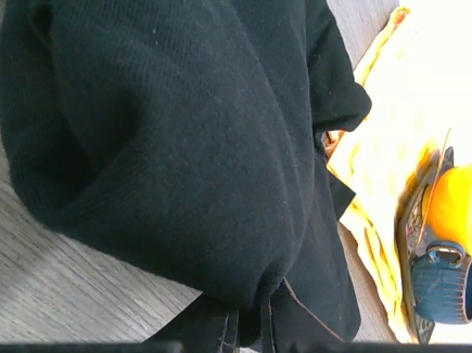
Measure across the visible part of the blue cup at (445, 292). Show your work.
Real size ≈ 9.3 cm
Edge pixels: (445, 240), (445, 323)
Apparent size = 323 − 240 = 83 px
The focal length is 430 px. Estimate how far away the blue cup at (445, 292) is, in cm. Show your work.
Distance = focal length × real size / apparent size = 430 × 9.3 / 83 = 48.2 cm
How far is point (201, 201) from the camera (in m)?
0.101
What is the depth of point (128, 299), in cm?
20.8
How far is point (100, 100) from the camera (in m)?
0.097
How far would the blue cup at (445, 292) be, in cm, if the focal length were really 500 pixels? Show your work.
Distance = focal length × real size / apparent size = 500 × 9.3 / 83 = 56.0 cm
